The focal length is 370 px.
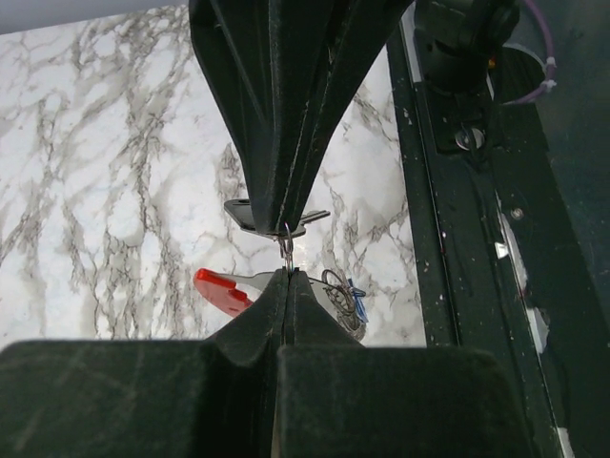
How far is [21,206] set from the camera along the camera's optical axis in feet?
1.59

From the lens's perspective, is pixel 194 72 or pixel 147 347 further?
pixel 194 72

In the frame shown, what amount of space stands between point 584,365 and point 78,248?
53.2cm

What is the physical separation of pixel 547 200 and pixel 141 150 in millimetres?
481

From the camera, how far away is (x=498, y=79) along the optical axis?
444 mm

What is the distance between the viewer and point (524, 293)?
34.1 centimetres

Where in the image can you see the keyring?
[287,246]

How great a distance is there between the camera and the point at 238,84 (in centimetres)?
13.3

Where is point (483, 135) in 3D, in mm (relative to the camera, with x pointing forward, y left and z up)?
(409, -194, 108)

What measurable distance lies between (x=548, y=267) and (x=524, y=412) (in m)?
0.13

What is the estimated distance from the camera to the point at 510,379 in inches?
12.55

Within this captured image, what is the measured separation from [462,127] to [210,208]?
302 mm

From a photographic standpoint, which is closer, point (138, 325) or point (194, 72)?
point (138, 325)

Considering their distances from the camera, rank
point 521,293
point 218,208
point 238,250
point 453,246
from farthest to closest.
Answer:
point 218,208
point 238,250
point 453,246
point 521,293

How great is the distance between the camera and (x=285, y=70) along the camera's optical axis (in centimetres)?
9.5

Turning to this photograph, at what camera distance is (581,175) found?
0.38 metres

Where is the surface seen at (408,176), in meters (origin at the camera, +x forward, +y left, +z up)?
(0.421, -0.114, 0.064)

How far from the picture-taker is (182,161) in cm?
47.0
